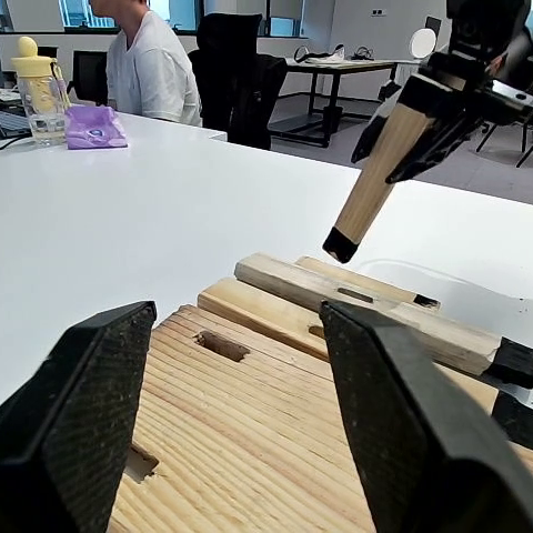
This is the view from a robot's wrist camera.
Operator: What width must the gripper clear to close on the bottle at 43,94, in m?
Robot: Around 0.084 m
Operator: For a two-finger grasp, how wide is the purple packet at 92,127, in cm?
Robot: Around 10.9 cm
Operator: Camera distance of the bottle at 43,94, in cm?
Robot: Around 66.7 cm
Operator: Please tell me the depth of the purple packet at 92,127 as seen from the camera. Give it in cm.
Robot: Around 69.3 cm
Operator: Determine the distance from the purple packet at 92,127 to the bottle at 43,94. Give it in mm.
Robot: Around 104 mm
